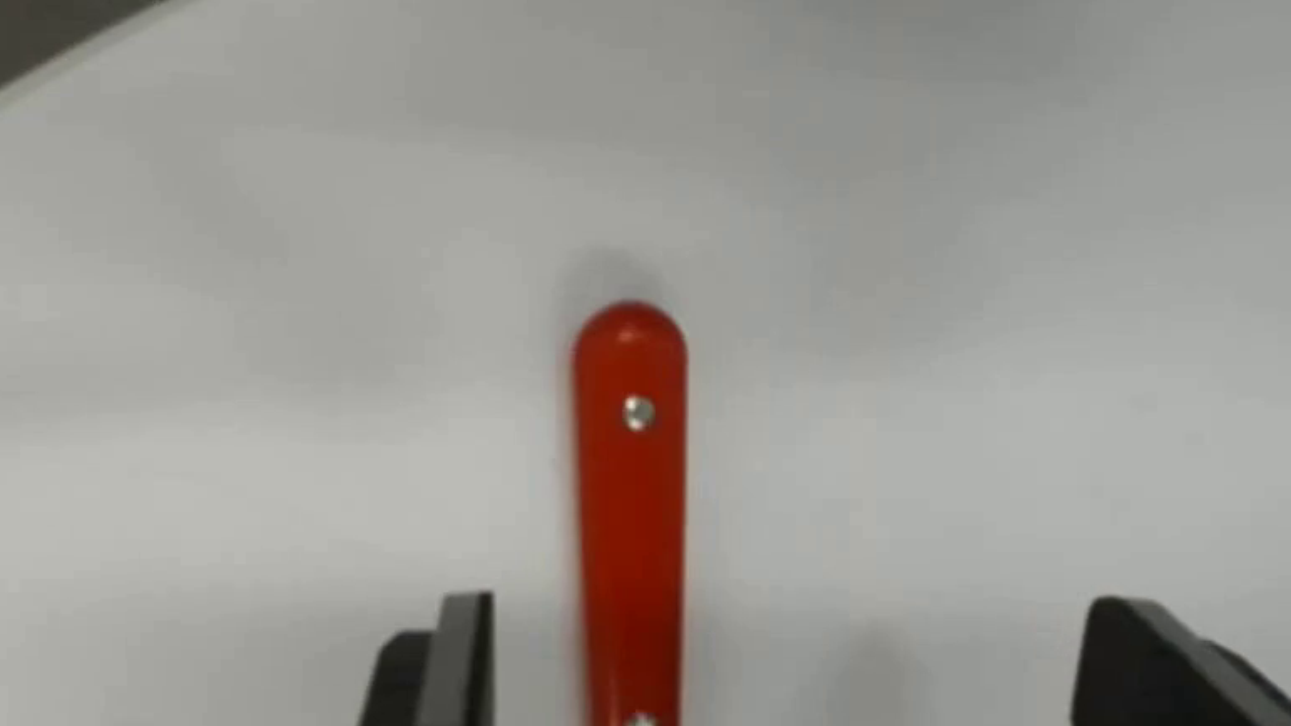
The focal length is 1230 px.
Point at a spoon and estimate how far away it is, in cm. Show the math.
Pixel: (634, 561)
Opposite edges: (579, 583), (684, 583)
Apparent size = 684 - 579 = 105 px
Physical size: about 1.6 cm
Distance = focal length * physical size / apparent size = 1230 * 1.6 / 105 = 18.7 cm
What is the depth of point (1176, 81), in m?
0.19
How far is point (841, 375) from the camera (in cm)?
19.4
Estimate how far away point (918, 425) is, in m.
0.20
